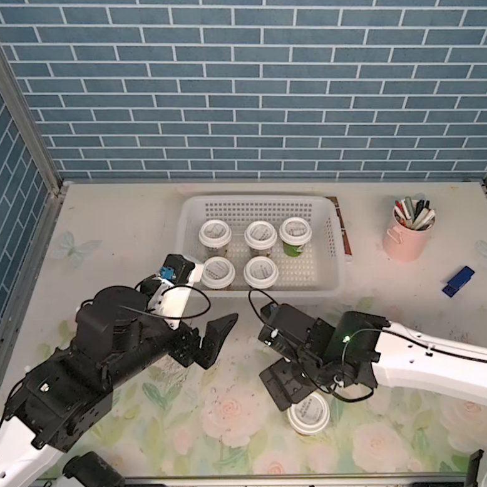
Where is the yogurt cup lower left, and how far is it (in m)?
(215, 235), 1.023 m
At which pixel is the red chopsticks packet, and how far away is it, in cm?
(348, 243), 109.4 cm
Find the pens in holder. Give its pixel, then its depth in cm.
(419, 215), 102.6 cm
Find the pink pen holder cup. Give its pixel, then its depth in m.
(405, 241), 1.014 m
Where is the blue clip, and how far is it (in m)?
(465, 273), 1.030 m
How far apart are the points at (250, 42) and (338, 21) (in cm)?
18.4
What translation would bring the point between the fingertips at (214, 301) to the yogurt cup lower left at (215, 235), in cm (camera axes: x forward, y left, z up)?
33.0, 2.8, 9.0
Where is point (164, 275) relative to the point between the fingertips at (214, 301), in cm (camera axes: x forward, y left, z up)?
-12.9, 4.9, 5.4
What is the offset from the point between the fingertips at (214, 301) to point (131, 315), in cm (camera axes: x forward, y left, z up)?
-19.4, 7.2, 1.8
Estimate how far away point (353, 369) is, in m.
0.543
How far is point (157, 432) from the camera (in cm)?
83.1
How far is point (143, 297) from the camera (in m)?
0.526
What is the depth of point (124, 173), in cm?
125.4
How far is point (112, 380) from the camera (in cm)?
52.9
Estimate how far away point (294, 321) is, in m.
0.607
